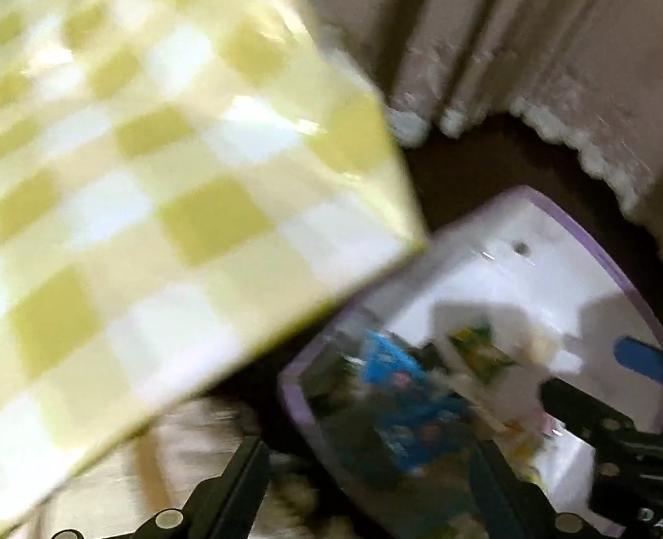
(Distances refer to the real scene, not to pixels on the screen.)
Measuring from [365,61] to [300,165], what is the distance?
25.23 inches

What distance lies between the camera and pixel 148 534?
0.060 m

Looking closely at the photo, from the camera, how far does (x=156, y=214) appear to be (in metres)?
0.220

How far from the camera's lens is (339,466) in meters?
0.181

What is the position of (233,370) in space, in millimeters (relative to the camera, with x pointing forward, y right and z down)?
(186, -50, 49)

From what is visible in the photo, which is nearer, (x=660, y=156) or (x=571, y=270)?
(x=571, y=270)

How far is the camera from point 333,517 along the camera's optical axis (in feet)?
0.529

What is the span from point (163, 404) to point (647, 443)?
211mm

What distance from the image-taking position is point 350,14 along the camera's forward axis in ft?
2.094

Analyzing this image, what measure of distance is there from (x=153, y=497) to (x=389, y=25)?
938 millimetres

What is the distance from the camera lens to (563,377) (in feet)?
1.177

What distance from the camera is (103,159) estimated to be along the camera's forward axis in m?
0.241

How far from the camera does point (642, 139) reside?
1.019m

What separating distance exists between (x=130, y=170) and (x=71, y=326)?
0.116 m

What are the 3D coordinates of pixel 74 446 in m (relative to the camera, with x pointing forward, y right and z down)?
(0.144, -0.130, 0.078)

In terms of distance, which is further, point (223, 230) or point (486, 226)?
point (486, 226)

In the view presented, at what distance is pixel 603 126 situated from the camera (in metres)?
1.129

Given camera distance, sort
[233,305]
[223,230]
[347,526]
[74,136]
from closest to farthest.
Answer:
[347,526]
[233,305]
[223,230]
[74,136]

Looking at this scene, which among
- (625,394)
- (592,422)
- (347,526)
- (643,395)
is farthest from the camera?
(625,394)

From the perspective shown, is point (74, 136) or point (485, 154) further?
point (485, 154)

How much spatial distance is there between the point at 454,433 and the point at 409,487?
0.177ft

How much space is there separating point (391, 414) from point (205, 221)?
0.180 metres

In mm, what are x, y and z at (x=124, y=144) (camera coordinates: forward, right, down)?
(251, -155, -100)
